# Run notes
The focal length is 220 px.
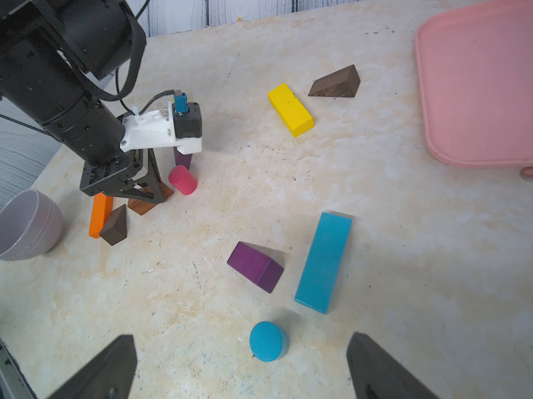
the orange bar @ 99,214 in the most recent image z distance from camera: 34.1 centimeters.
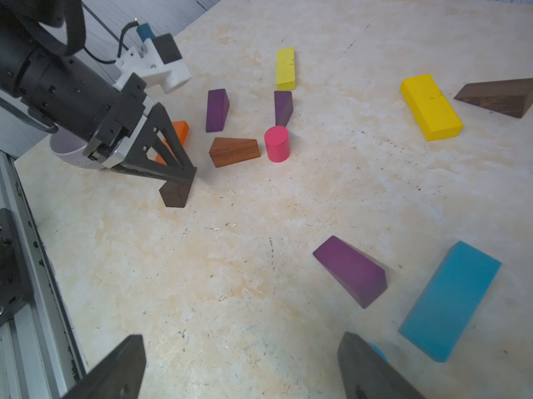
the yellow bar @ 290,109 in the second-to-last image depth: 31.9 centimeters.
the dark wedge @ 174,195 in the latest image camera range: 27.6 centimeters.
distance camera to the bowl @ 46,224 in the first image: 31.7 centimeters.
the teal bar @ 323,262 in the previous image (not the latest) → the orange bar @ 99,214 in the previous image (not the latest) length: 35.3 centimeters.
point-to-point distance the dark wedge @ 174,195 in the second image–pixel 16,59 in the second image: 16.8 centimeters.
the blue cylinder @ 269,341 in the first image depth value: 18.5 centimeters.
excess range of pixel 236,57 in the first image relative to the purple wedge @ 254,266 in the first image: 21.5 centimeters.
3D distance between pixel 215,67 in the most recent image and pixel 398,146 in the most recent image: 35.0 centimeters.
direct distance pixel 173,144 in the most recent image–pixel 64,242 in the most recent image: 23.2 centimeters.
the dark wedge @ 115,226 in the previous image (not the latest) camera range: 30.8 centimeters.
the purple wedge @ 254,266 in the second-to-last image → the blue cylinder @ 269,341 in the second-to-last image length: 6.6 centimeters.
